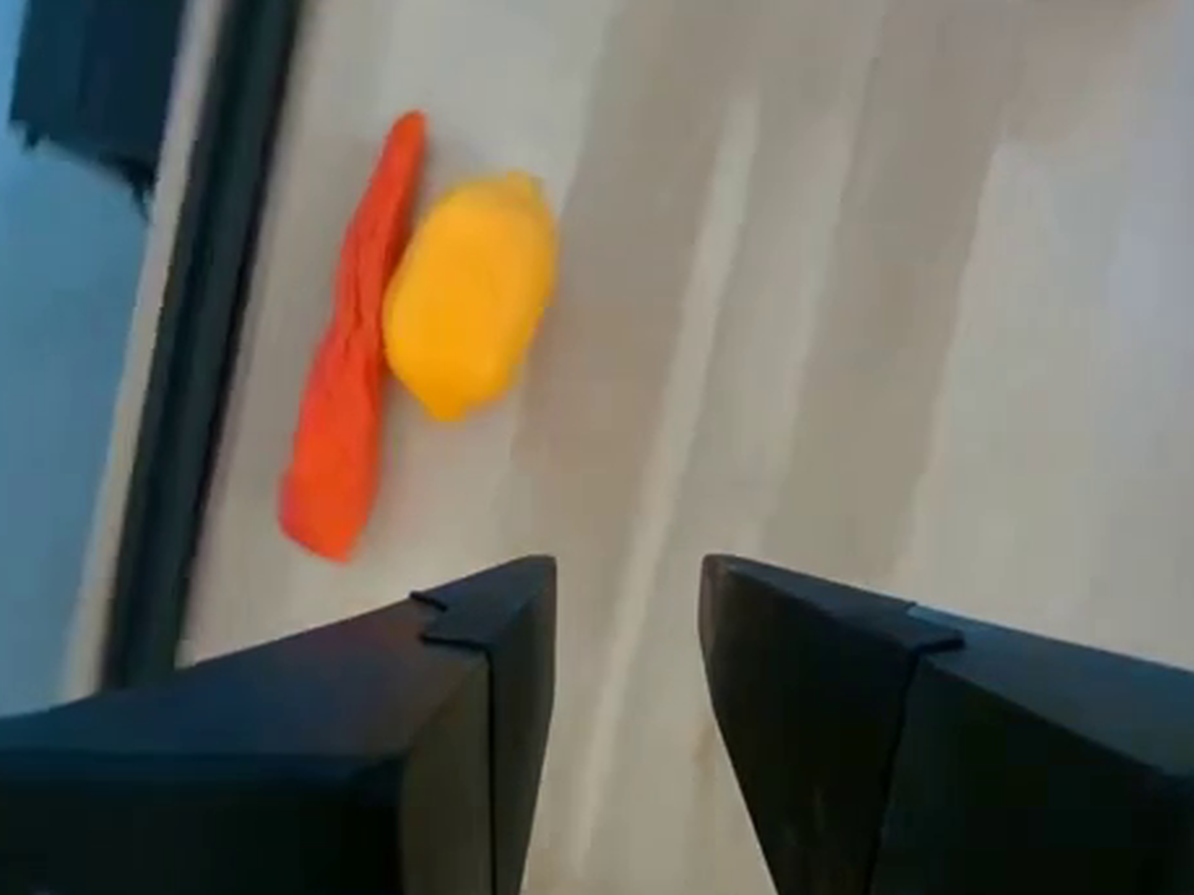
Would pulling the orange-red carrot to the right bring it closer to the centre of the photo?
yes
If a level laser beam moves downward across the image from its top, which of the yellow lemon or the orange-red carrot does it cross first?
the yellow lemon
